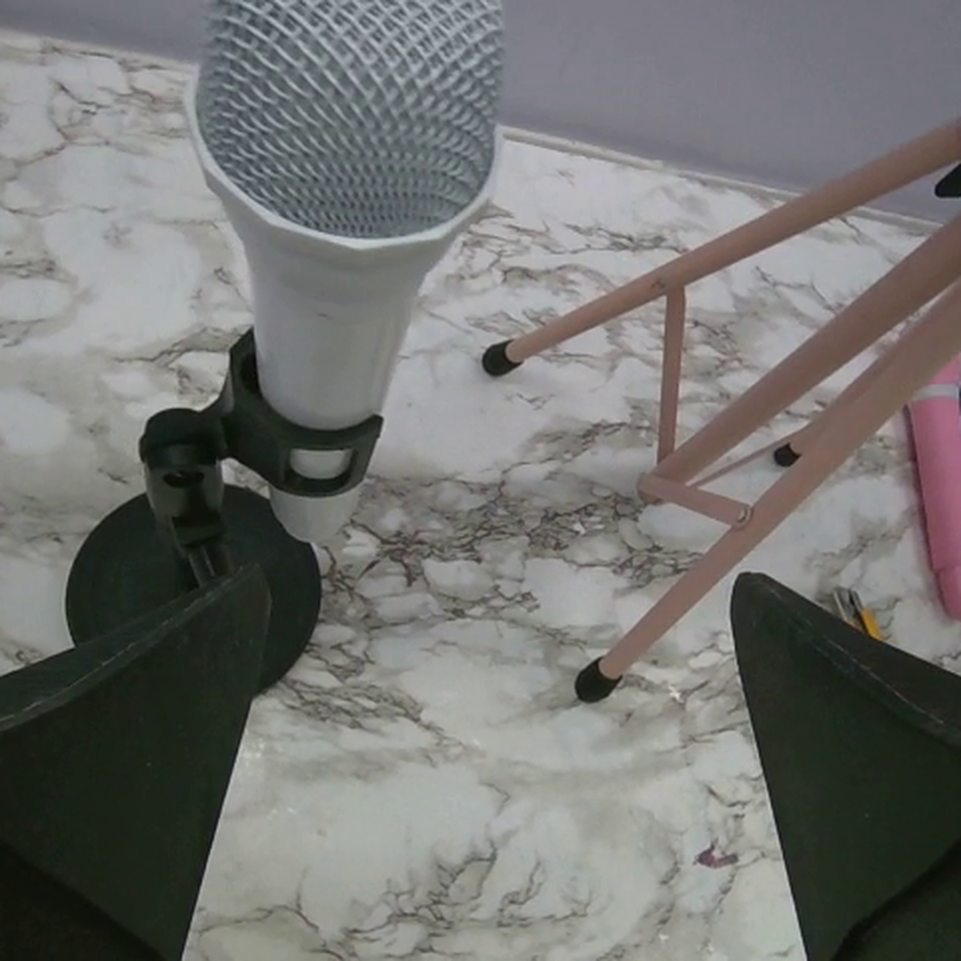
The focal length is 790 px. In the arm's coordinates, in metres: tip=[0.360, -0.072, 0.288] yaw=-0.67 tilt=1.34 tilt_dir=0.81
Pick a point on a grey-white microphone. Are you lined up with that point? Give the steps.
Grey-white microphone: pixel (347, 135)
Spot straight below the gripper: (319, 757)
Offset right in the image ~ -0.041 m, after correcting for the viewing angle (in raw pixels, the point is right of the landing spot)
Offset up in the image ~ 0.044 m
Image right, in the arm's axes = (cos(yaw), sin(yaw)) = (cos(-0.67), sin(-0.67)) = (0.784, -0.621)
Image up, in the arm's axes = (-sin(yaw), cos(yaw)) = (0.621, 0.784)
Move = offset right * image right + offset up * image up = -0.041 * (0.784, -0.621) + 0.044 * (0.621, 0.784) = (-0.005, 0.060) m
Goal = tip + move = (0.360, -0.072) + (-0.005, 0.060) = (0.355, -0.012) m
Length of the move = sqrt((-0.005)**2 + 0.060**2) = 0.060 m
Lined up (within 0.02 m)? 0.060 >= 0.02, so no
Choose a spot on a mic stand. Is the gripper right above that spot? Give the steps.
Mic stand: pixel (195, 529)
Spot straight below the gripper: (319, 757)
Offset right in the image ~ -0.063 m
Offset up in the image ~ 0.051 m
Image right, in the arm's axes = (cos(yaw), sin(yaw)) = (cos(-0.67), sin(-0.67)) = (0.784, -0.621)
Image up, in the arm's axes = (-sin(yaw), cos(yaw)) = (0.621, 0.784)
Move = offset right * image right + offset up * image up = -0.063 * (0.784, -0.621) + 0.051 * (0.621, 0.784) = (-0.018, 0.079) m
Goal = tip + move = (0.360, -0.072) + (-0.018, 0.079) = (0.342, 0.007) m
Length of the move = sqrt((-0.018)**2 + 0.079**2) = 0.081 m
Lined up (within 0.02 m)? 0.081 >= 0.02, so no
